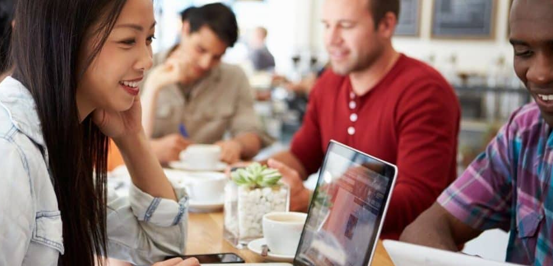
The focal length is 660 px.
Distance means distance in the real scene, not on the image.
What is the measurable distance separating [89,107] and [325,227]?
469mm

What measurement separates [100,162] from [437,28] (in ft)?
19.9

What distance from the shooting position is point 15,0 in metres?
2.24

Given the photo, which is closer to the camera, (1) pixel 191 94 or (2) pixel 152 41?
(2) pixel 152 41

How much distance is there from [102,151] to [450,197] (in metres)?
0.78

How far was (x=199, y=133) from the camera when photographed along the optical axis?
293 cm

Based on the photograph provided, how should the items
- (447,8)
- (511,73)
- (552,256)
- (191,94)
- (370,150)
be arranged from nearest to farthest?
1. (552,256)
2. (370,150)
3. (191,94)
4. (511,73)
5. (447,8)

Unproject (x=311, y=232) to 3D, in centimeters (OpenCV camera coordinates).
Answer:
(6, 18, 120)

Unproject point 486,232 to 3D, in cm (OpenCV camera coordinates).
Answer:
(87, 41, 272)

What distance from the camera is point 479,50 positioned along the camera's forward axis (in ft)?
21.7

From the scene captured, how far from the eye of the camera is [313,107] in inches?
95.4

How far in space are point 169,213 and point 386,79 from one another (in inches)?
39.5

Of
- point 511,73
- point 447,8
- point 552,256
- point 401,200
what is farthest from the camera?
point 447,8

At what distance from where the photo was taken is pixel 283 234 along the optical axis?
51.2 inches

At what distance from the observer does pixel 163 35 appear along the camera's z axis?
7954 mm

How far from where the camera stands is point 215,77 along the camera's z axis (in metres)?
2.96

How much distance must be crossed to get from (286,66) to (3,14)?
21.3ft

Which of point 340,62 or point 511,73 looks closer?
point 340,62

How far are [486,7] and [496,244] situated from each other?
4.40m

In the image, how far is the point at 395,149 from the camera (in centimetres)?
207

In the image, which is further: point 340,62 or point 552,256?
point 340,62

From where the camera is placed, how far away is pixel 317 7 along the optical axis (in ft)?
27.2

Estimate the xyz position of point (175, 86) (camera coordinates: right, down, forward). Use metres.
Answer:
(-0.44, -0.21, 2.90)
